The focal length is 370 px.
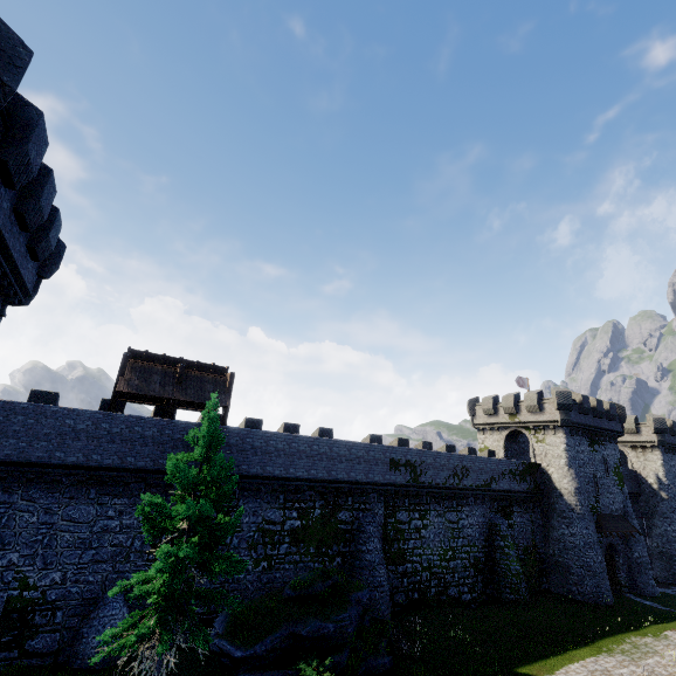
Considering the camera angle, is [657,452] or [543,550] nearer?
[543,550]

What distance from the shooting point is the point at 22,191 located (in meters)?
11.1

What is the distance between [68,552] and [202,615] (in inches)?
290

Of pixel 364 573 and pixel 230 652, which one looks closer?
pixel 230 652

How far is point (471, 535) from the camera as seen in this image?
3054 centimetres

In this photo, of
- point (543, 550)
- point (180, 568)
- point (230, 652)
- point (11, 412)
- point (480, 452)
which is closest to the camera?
point (180, 568)

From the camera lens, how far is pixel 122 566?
721 inches

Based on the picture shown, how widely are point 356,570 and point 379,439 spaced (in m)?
10.6

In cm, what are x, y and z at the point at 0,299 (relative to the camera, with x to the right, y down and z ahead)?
(-1205, -137, 1316)

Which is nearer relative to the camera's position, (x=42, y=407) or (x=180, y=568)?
(x=180, y=568)

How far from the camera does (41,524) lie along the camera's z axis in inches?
672

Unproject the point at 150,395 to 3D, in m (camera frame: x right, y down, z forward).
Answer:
(-10.09, 3.08, 20.07)

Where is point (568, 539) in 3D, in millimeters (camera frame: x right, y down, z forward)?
(19513, 17013, 32484)

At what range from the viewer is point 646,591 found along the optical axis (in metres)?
34.6

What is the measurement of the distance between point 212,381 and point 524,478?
29.1 m

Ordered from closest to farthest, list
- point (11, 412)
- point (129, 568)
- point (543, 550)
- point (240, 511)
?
1. point (240, 511)
2. point (11, 412)
3. point (129, 568)
4. point (543, 550)

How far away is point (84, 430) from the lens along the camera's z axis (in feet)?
59.8

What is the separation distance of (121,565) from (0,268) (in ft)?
48.4

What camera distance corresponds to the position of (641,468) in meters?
46.1

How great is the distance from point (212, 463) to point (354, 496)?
14.5 metres

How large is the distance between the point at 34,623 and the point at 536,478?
36953 millimetres

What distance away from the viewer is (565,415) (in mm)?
35281

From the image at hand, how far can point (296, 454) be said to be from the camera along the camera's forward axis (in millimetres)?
23700
